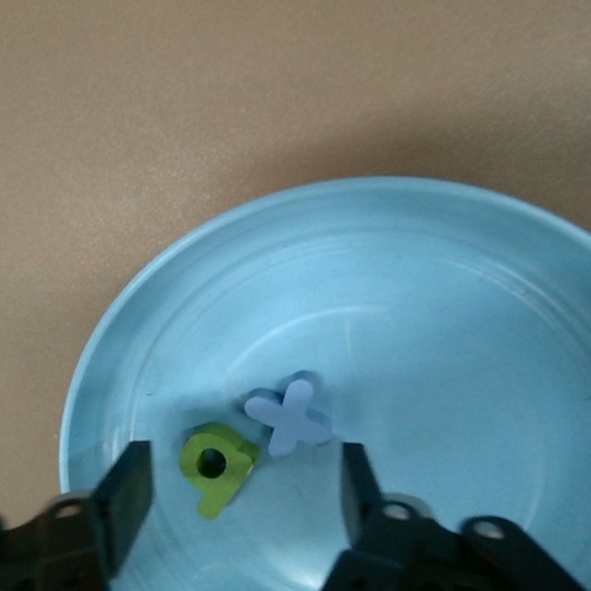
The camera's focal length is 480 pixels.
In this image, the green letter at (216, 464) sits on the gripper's left.
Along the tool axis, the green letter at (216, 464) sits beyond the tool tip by 0.6 cm.
